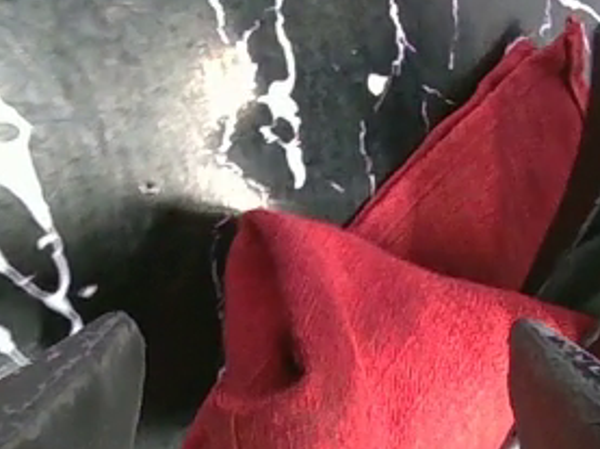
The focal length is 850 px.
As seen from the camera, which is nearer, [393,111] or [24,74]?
[24,74]

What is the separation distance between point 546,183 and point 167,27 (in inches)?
4.80

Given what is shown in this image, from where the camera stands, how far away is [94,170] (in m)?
0.18

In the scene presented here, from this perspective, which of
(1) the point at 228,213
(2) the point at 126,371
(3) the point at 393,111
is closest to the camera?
(2) the point at 126,371

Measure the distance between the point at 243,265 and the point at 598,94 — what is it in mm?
95

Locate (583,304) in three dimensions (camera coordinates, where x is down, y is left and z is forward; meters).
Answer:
(0.022, -0.077, 0.225)

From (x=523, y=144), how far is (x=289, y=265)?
0.10 metres

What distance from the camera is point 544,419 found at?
125 millimetres

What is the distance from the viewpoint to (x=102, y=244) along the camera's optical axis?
0.18 m

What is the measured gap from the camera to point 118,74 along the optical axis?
18.1 centimetres

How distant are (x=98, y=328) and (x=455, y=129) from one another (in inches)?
5.18

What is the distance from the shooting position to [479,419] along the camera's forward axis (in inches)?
7.50

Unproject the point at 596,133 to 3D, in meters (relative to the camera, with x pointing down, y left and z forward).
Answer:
(-0.023, -0.073, 0.206)

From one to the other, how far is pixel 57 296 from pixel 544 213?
14.0 cm

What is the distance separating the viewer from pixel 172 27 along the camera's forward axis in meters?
0.19

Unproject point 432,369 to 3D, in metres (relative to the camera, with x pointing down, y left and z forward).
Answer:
(0.031, -0.029, 0.181)

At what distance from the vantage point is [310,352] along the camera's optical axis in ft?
0.54

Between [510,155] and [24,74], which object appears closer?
[24,74]

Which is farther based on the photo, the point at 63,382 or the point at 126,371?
the point at 126,371

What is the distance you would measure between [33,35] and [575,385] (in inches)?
4.80

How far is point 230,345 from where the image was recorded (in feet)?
0.58

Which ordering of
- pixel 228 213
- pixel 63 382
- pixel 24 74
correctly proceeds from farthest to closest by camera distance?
pixel 228 213 > pixel 24 74 > pixel 63 382

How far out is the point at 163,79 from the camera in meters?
0.19
